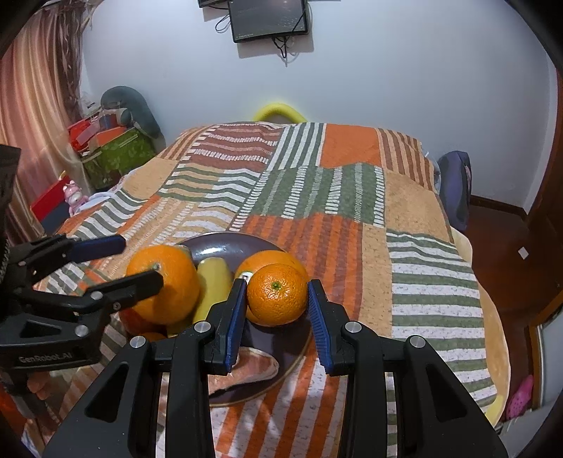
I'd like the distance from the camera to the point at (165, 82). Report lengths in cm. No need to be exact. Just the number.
106
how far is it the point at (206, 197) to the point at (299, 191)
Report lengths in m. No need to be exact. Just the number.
0.16
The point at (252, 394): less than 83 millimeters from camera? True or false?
False
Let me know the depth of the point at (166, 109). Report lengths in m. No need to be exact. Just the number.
1.21
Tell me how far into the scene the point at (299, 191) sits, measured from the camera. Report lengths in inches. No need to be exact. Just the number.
13
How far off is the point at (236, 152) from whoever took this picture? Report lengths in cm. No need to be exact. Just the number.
45
